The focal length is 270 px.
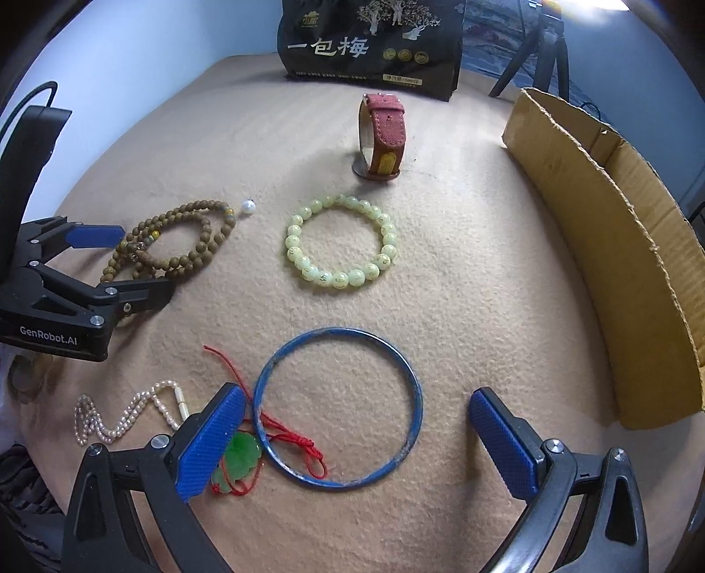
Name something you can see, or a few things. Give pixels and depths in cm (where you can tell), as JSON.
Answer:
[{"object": "green pendant", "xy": [240, 456], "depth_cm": 9.7}, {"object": "blue bangle", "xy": [339, 407]}, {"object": "black bag", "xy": [375, 39]}]

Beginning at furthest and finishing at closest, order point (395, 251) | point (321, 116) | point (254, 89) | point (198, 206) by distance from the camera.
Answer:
point (254, 89)
point (321, 116)
point (198, 206)
point (395, 251)

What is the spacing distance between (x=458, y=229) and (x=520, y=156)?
111 millimetres

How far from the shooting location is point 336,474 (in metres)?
0.095

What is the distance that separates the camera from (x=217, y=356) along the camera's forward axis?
0.382 feet

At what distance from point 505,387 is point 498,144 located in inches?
8.39

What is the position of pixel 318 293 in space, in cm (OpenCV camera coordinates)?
(-1.7, -0.6, 12.8)

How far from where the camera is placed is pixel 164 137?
225 mm

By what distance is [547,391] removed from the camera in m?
0.103

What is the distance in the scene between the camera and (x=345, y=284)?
0.126 meters

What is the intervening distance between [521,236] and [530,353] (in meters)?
0.074

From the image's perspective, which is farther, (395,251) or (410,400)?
(395,251)

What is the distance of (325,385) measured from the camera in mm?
110

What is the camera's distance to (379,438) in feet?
0.329

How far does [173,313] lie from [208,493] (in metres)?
0.096

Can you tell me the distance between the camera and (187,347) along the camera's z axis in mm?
119

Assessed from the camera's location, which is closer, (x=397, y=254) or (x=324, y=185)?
(x=397, y=254)

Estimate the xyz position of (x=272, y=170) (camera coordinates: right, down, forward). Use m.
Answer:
(-0.059, -0.097, 0.171)
